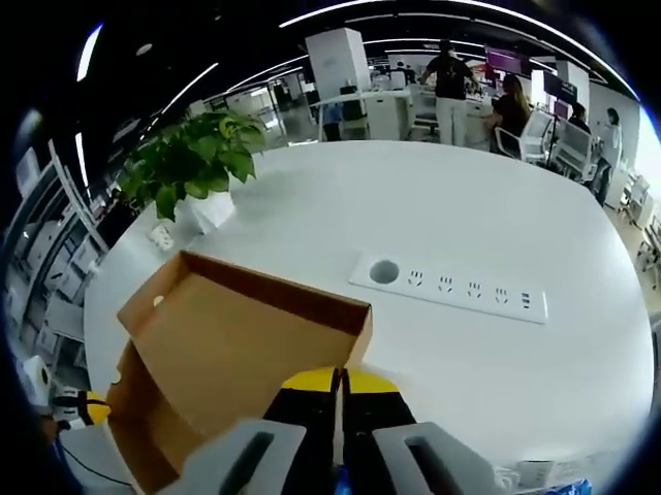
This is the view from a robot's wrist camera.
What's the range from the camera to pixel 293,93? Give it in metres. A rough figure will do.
4.12 metres
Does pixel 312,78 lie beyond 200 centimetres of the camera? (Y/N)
Y
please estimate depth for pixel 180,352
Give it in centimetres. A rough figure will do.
18 centimetres
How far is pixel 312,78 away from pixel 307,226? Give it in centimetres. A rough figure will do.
563 centimetres
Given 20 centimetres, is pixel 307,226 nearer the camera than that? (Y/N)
N
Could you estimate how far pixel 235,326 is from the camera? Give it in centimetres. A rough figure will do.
20 centimetres
